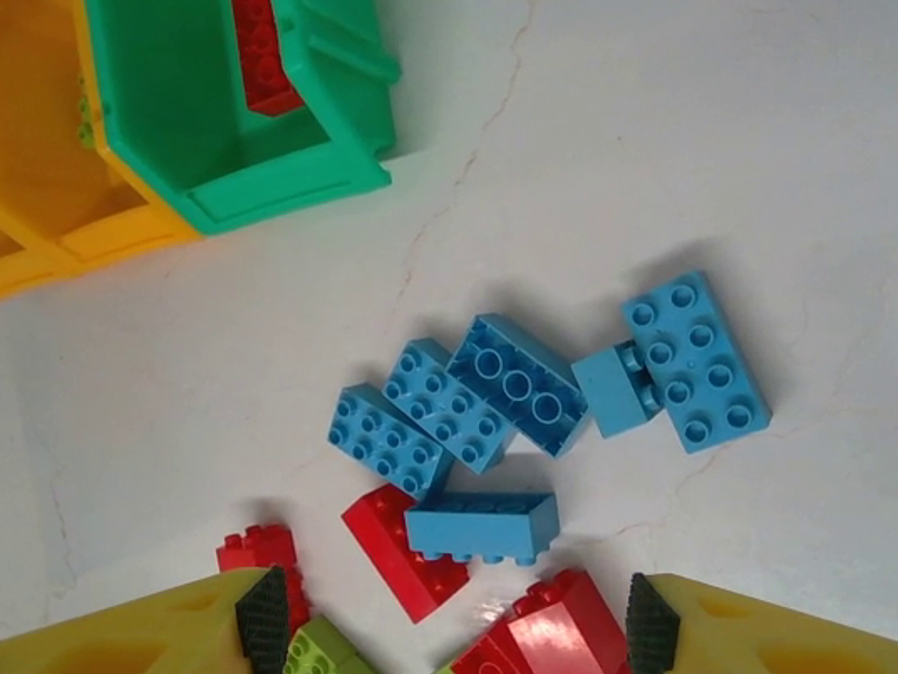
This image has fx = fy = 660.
Ignore everything else; how wide is the light-blue brick seen at 461,525, in m? No need to be exact.
Answer:
0.03 m
I'd like the distance from the camera to the light-blue brick seen at 461,525.
[A] 0.15 m
[B] 0.04 m
[C] 0.08 m
[D] 0.29 m
Answer:
D
The length of the light-blue brick seen at 461,525 is what?
[A] 0.58 m
[B] 0.07 m
[C] 0.28 m
[D] 0.14 m
Answer:
B
